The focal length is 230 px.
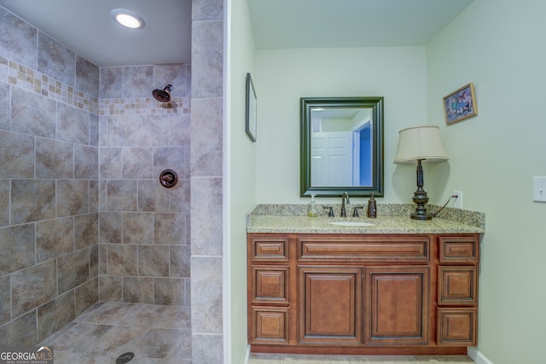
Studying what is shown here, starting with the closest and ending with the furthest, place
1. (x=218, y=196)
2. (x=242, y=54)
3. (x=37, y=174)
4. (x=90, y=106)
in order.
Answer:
(x=218, y=196)
(x=242, y=54)
(x=37, y=174)
(x=90, y=106)

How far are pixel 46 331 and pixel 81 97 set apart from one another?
190cm

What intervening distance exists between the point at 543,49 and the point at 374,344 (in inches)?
74.6

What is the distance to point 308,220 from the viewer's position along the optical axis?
72.1 inches

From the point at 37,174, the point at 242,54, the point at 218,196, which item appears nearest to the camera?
the point at 218,196

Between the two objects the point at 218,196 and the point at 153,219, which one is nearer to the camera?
the point at 218,196

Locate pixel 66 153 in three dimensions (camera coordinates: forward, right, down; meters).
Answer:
(1.93, -1.74, -0.24)

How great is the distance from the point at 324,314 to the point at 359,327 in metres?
0.24

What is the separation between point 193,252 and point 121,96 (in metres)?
2.00

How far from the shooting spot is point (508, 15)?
1299 mm

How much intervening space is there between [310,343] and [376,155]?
1541 millimetres

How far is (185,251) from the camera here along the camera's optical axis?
2.20 meters

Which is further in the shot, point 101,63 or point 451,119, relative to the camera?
point 101,63

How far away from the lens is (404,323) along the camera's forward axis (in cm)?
150

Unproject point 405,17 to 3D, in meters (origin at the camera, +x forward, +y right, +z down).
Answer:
(1.68, 0.98, -1.21)

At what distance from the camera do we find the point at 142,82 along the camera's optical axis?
87.7 inches

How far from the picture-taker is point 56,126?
184 centimetres

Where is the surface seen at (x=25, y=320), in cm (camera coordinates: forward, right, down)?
(158, -172, 96)

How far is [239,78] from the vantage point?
126 cm

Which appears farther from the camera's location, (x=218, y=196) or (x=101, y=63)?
(x=101, y=63)

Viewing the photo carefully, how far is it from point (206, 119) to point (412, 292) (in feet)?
5.40

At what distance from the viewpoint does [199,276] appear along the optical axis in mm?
1022

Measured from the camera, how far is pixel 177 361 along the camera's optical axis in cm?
154
